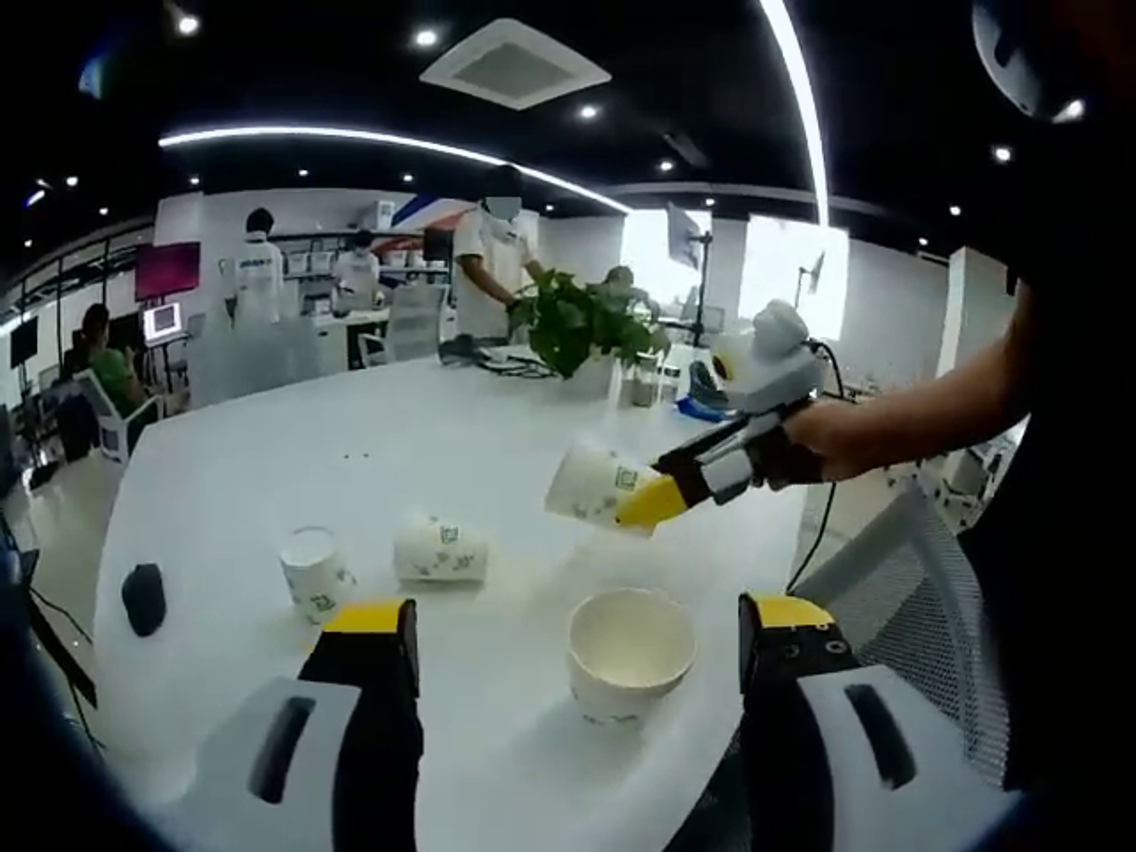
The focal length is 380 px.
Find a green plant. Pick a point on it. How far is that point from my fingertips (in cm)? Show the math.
Where the fingertips would meet: at (568, 568), depth ≈ 12.4 cm
Green plant: at (574, 320), depth ≈ 80.5 cm
Ahead = object depth - fingertip depth = 80.5 - 12.4 = 68.1 cm
Right of the fingertips ≈ -0.2 cm
Down from the fingertips ≈ -27.9 cm
Total distance = √(ahead² + right² + down²) = √(68.1² + (-0.2)² + (-27.9)²) = 73.6 cm
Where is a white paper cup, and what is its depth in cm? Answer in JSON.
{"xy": [322, 584], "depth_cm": 21.4}
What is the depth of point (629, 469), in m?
0.274
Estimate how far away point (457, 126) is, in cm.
316.5
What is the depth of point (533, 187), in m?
5.589
